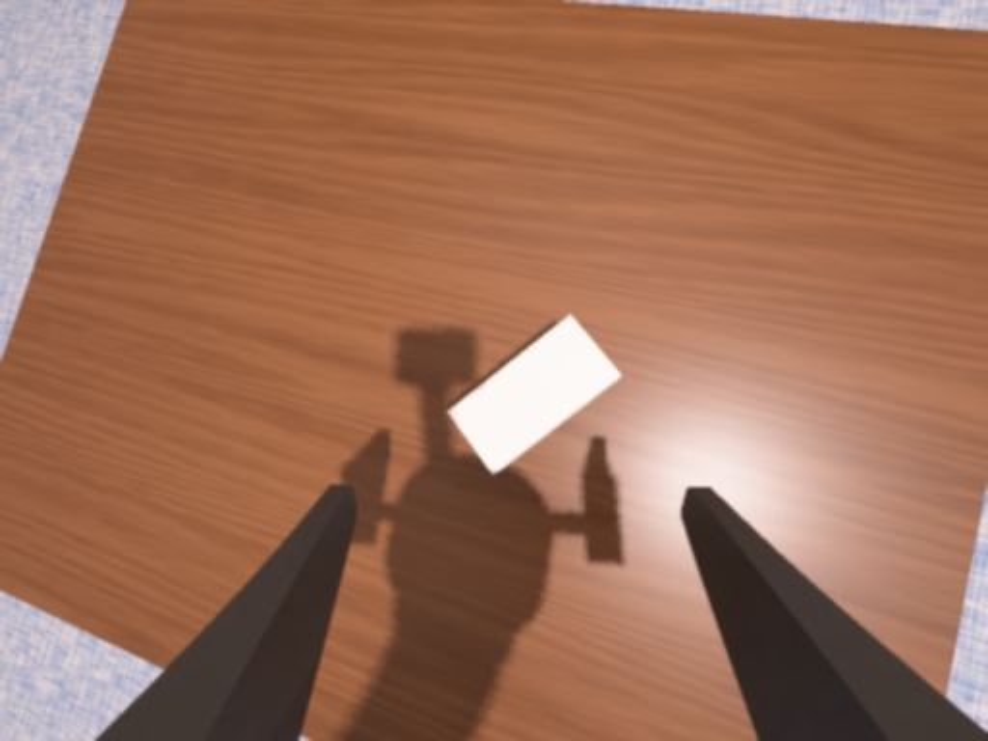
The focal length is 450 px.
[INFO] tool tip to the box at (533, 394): 67 mm
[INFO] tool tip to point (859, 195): 209 mm
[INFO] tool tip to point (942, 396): 191 mm
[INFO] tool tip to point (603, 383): 74 mm
